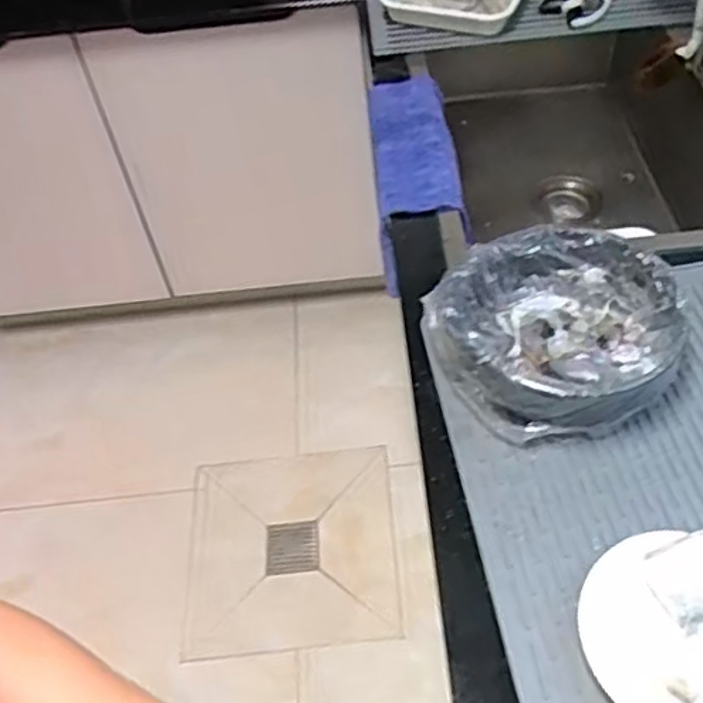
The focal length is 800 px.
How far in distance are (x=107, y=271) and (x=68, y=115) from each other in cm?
40.4

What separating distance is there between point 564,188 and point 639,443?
0.625 meters

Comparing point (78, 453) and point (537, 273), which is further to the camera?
point (78, 453)

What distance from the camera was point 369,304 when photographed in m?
1.797

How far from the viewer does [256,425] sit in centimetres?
168.4

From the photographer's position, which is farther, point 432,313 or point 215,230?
point 215,230

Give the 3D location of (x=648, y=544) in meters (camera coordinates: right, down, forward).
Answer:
(0.230, 0.150, 0.618)

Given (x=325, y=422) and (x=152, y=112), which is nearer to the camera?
(x=152, y=112)

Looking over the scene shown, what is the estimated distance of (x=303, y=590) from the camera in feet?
4.863

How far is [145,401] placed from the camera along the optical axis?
1.745m

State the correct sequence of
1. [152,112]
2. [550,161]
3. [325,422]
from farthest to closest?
[325,422] > [152,112] > [550,161]

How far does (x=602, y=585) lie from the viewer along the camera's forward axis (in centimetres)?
61.6

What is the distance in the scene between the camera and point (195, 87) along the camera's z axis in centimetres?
146.1

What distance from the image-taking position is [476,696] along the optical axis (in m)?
0.605

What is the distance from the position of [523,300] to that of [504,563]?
0.258 m

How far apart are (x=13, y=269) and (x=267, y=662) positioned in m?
0.973

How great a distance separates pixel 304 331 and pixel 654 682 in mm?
1310

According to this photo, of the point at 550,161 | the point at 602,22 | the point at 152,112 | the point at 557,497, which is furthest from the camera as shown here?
the point at 152,112

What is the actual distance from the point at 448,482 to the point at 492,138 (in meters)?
0.800

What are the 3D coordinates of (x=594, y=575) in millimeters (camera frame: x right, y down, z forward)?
(188, 173, 620)

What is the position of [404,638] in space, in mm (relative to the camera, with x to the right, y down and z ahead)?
(90, 484, 1375)

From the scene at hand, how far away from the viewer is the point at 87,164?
159.7cm

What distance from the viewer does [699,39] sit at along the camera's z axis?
3.275 feet
